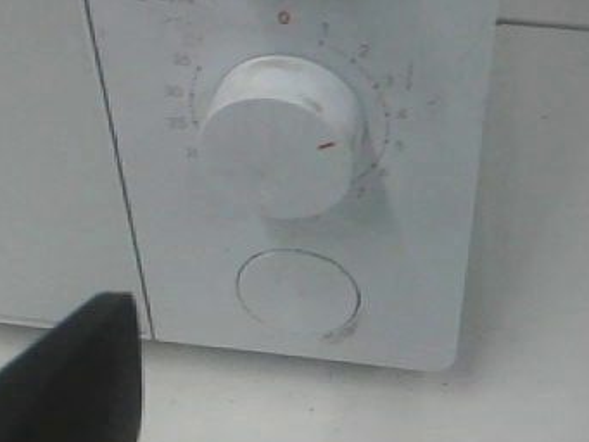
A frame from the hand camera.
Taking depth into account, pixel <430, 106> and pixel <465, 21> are 24 millimeters apart.
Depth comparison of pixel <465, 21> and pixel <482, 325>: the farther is pixel <482, 325>.
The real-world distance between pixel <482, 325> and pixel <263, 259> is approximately 97 millimeters.
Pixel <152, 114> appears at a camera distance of 220 millimeters.
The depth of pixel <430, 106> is 201 millimeters.
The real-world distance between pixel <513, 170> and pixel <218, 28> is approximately 204 millimeters.
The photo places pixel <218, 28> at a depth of 198 millimeters.
